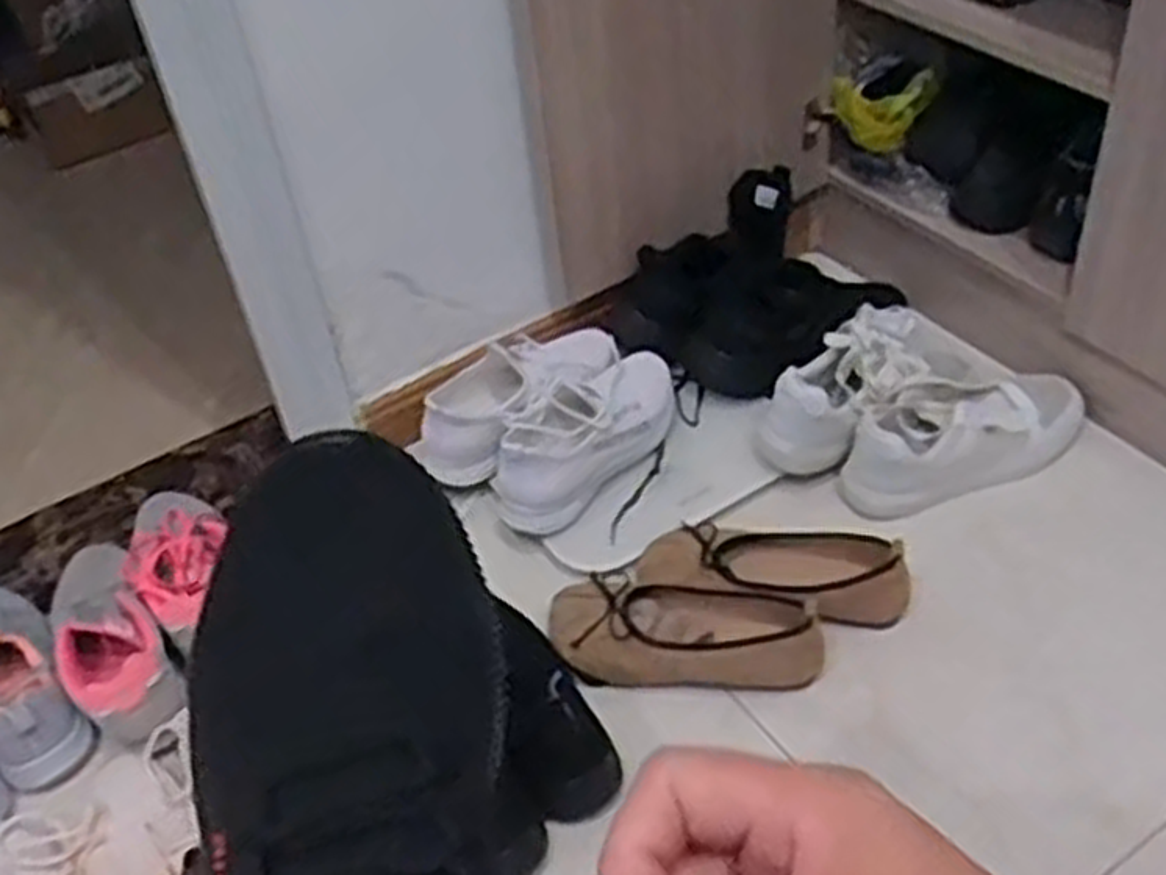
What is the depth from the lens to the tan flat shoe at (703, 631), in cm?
102.3
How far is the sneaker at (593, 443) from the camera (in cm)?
115.4
